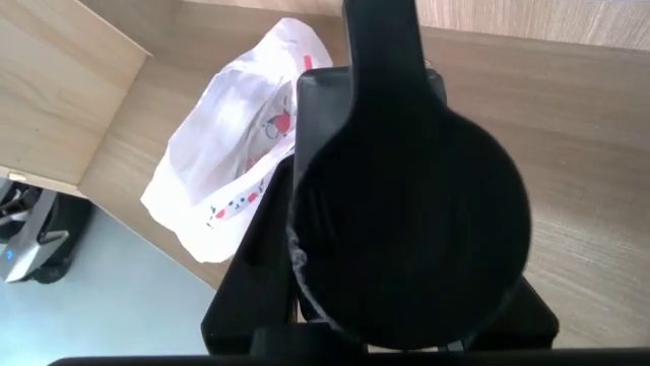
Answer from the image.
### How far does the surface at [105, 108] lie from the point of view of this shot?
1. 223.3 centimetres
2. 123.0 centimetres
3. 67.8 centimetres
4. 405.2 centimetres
3

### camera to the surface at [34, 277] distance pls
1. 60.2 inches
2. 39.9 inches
1

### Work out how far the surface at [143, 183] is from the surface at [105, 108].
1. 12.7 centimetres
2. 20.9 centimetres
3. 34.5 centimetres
2

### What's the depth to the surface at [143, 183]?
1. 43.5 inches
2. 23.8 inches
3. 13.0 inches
2

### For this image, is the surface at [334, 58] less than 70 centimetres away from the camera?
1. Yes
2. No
1

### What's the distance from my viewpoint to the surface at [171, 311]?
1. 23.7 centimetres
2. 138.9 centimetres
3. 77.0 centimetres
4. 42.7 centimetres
2

